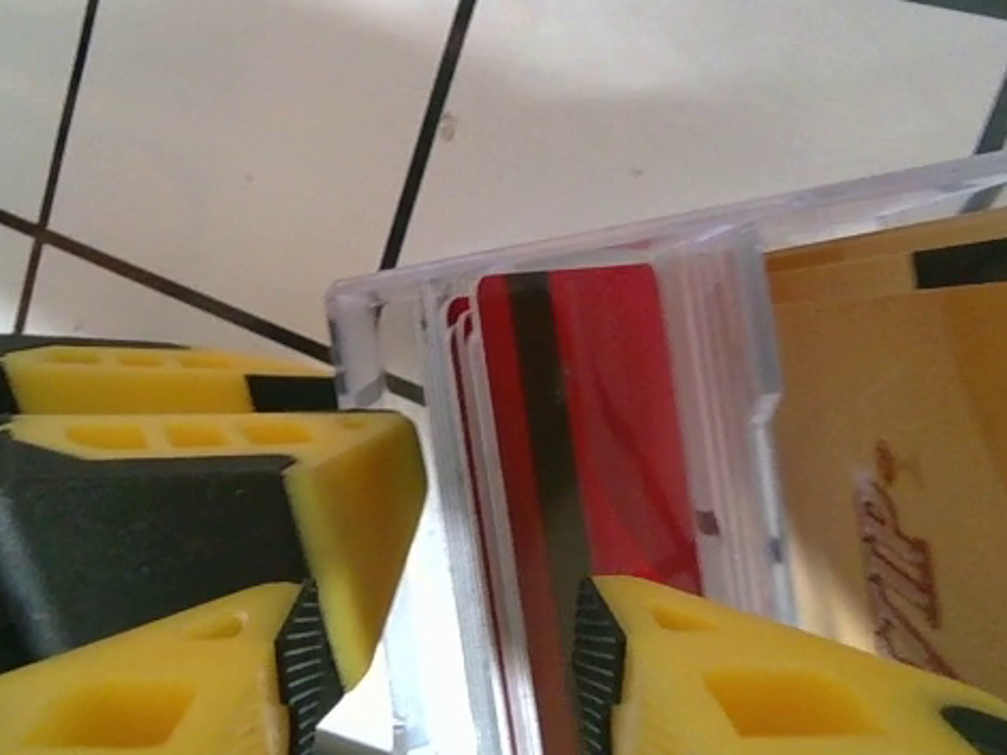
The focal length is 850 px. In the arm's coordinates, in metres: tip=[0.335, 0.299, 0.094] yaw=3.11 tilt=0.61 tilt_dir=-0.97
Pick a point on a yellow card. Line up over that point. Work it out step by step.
Yellow card: pixel (943, 475)
Going straight down, the gripper lands at: (602, 489)
Offset right in the picture ≈ 0.051 m
Offset up in the picture ≈ 0.016 m
Picture right, in the arm's axes = (cos(yaw), sin(yaw)) = (cos(3.11), sin(3.11)) = (-1.000, 0.032)
Picture up, in the arm's axes = (-sin(yaw), cos(yaw)) = (-0.032, -1.000)
Move = offset right × picture right + offset up × picture up = 0.051 × (-1.000, 0.032) + 0.016 × (-0.032, -1.000) = (-0.052, -0.014) m
Target = tip + move = (0.335, 0.299) + (-0.052, -0.014) = (0.283, 0.285) m
Distance to move = √((-0.052)² + (-0.014)²) = 0.054 m
Lined up to begin with (within 0.02 m)? 0.054 ≥ 0.02, so no
